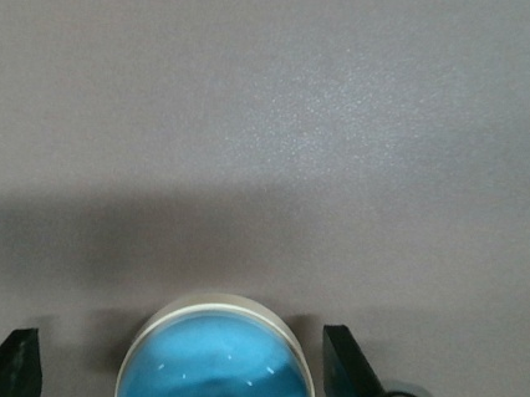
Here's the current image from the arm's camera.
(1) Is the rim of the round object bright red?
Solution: No, the rim is a pale cream colour.
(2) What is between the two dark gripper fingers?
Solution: A round, glossy object with a pale rim is between the fingers.
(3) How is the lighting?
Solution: Dim, with a soft glare at the upper right
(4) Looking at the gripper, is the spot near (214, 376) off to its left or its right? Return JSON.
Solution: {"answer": "right"}
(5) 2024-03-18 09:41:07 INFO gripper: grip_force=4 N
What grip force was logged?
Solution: 4 N
